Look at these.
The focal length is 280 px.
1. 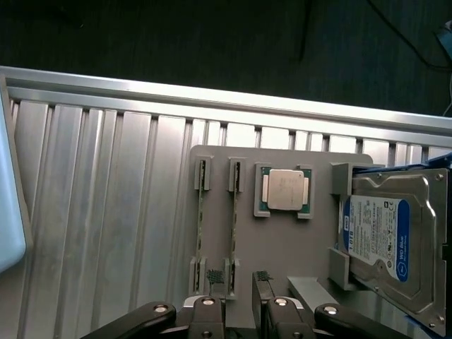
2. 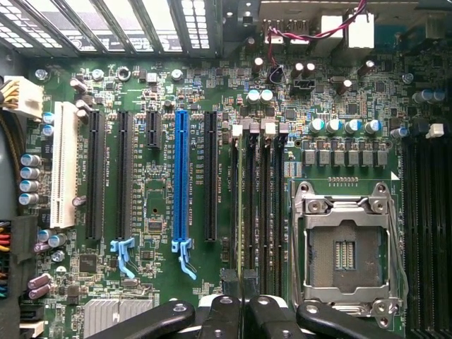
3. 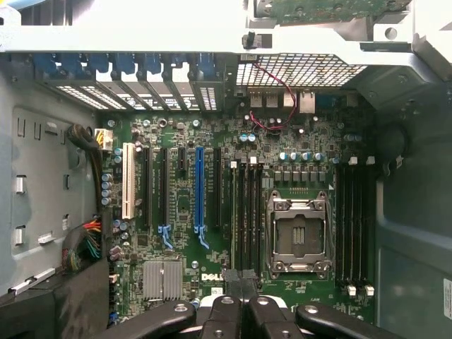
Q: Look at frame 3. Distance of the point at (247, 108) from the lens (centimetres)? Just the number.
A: 32.7
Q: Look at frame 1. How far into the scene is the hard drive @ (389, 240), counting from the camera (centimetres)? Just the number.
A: 21.4
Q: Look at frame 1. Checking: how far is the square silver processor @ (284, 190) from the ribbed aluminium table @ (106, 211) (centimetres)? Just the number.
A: 19.9
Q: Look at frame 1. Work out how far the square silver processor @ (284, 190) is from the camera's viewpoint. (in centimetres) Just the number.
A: 29.7
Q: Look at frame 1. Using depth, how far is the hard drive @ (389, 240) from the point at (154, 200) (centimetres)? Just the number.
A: 23.1
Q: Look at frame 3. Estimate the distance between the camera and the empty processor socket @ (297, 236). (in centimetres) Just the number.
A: 32.4
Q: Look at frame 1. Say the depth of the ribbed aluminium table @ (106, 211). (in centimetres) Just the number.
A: 31.2
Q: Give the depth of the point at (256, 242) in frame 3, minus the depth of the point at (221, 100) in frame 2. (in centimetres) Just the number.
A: 12.0
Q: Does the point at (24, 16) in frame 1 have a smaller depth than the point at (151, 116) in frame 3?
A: no
